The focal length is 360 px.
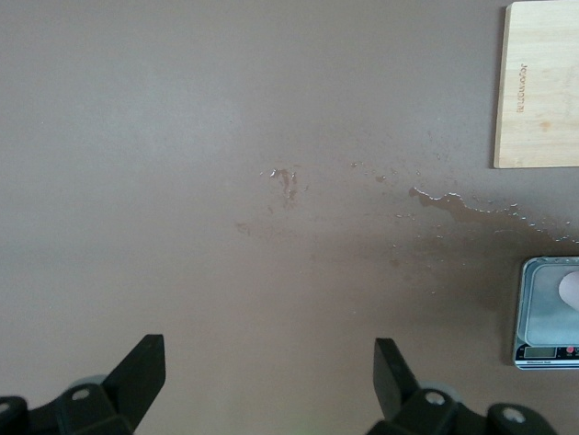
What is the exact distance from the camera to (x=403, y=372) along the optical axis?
11.8 cm

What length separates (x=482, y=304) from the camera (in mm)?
610

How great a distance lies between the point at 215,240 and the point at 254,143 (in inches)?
6.75

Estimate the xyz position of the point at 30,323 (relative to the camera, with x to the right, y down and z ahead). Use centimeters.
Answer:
(-45.8, 18.7, 62.5)

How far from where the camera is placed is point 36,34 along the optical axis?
1.780ft

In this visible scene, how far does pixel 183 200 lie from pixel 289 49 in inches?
11.41

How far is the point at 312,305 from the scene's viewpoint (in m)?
0.61

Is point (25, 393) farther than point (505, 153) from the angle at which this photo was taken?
Yes

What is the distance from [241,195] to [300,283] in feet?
0.59

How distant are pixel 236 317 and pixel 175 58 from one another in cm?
43.2

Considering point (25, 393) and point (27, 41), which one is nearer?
point (27, 41)

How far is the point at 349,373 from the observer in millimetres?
635

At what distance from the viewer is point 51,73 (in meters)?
0.55

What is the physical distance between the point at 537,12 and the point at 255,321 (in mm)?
651

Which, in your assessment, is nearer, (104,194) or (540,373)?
(104,194)

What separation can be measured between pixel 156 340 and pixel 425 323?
0.56 metres

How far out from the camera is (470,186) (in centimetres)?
57.4

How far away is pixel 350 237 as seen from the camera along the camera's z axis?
593 mm

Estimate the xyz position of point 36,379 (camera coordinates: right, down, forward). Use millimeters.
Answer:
(-462, 295, 644)

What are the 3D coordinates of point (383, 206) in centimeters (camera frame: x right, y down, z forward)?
(15.4, -1.8, 58.3)

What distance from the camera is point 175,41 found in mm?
542
